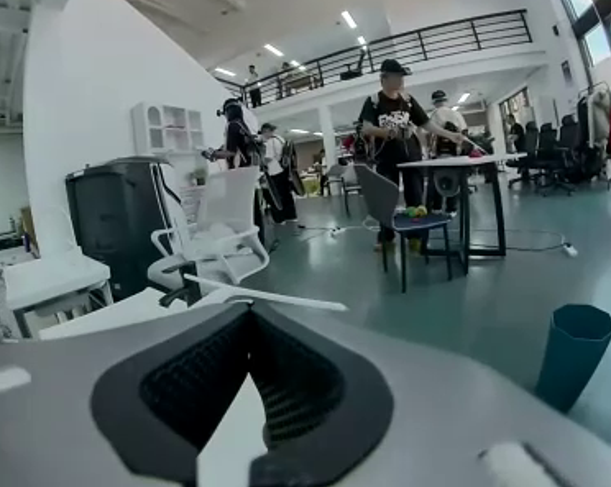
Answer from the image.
> Which object, pixel (432, 41) or pixel (378, 325), has more distance to the camera?
pixel (432, 41)
> Checking: how far is pixel (135, 22) from my camera right now, in m? Digits only.
1.83
> Would pixel (165, 71) be farther from the viewpoint than pixel (373, 189)?
yes
> Can you tell how far pixel (307, 238) is from the camera, in m? Digits only.
2.87
> How far does the camera sit from pixel (148, 123), in m? Digits only.
2.19
> Judging from the image, how far is pixel (432, 41) from pixel (307, 238), in m? Digits only.
4.77
